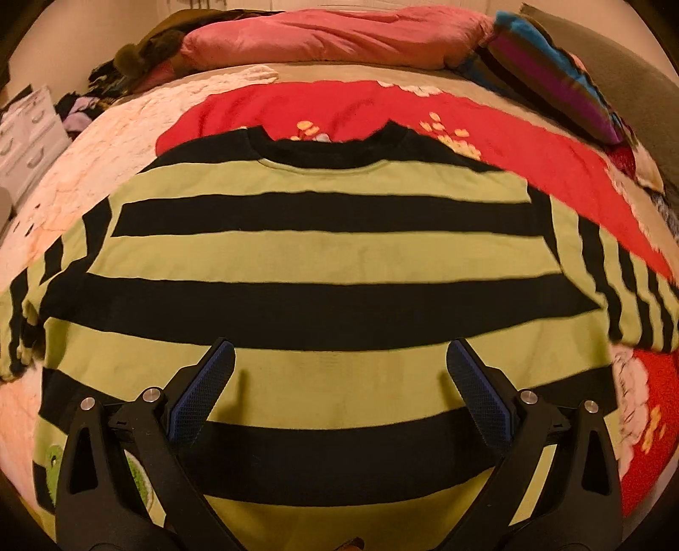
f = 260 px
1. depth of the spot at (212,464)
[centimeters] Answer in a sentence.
In camera coordinates, the spot at (212,464) has a depth of 9.0cm.
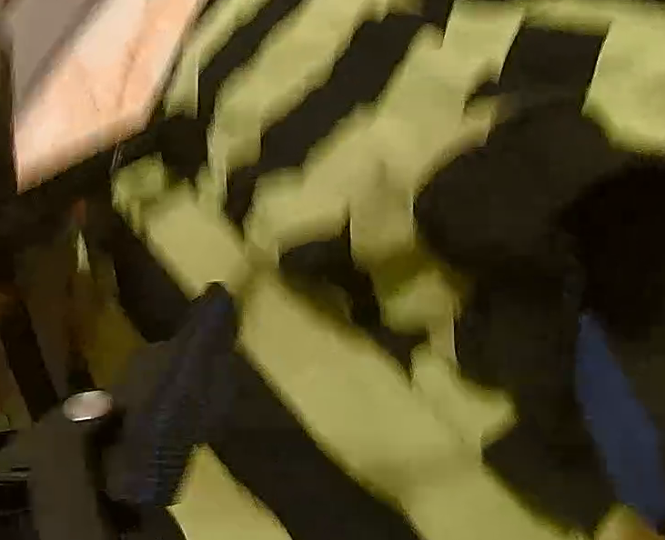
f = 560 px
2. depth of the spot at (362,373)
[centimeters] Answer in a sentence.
In camera coordinates, the spot at (362,373) has a depth of 20.5cm.
